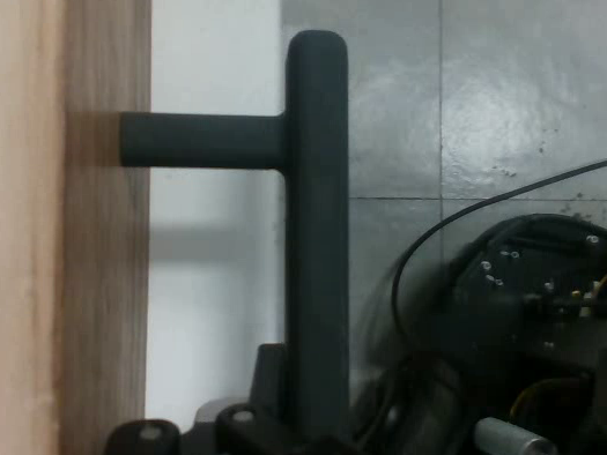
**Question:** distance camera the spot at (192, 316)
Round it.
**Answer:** ~25 cm.

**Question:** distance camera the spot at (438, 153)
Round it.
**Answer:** ~86 cm.

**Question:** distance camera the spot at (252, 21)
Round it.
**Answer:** ~26 cm.

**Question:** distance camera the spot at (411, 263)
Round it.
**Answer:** ~84 cm.

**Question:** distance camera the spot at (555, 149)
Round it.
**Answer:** ~87 cm.

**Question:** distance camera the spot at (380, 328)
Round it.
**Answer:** ~83 cm.

